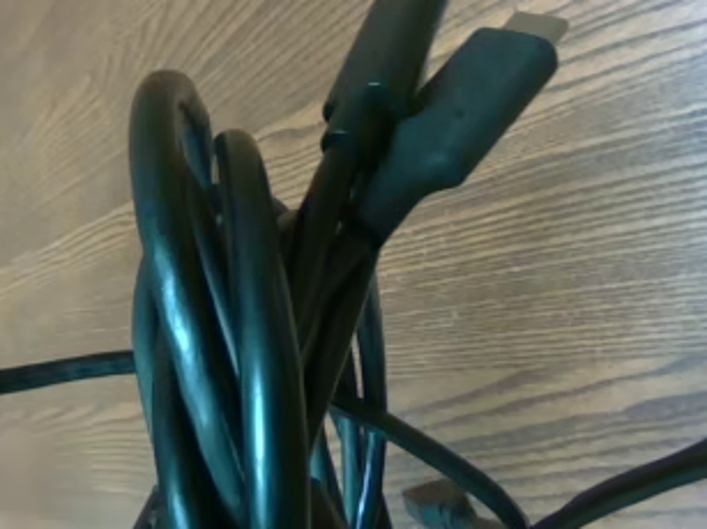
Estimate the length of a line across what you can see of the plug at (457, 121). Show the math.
Physical size ≈ 1.2 cm
Edge pixels: (422, 91), (489, 148)
Apparent size = √((489 - 422)² + (148 - 91)²) = 88 px
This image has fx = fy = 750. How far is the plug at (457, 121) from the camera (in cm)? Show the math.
Distance = focal length · physical size / apparent size = 750 · 1.2 / 88 = 10.2 cm
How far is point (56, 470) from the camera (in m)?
0.78
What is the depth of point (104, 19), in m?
0.61
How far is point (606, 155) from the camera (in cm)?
30.6
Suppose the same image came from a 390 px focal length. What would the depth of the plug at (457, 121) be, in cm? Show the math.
Distance = focal length · physical size / apparent size = 390 · 1.2 / 88 = 5.3 cm
